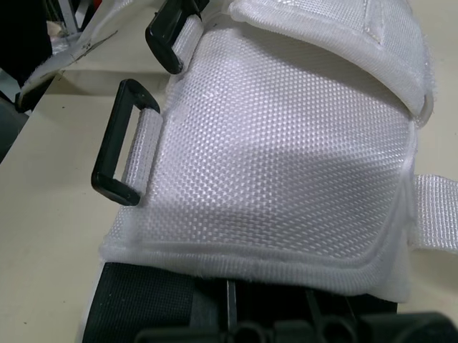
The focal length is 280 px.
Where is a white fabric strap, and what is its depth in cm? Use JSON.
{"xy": [139, 163], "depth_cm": 7.0}
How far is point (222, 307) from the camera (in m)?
0.060
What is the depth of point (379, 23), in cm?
8.4
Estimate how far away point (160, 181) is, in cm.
7.1
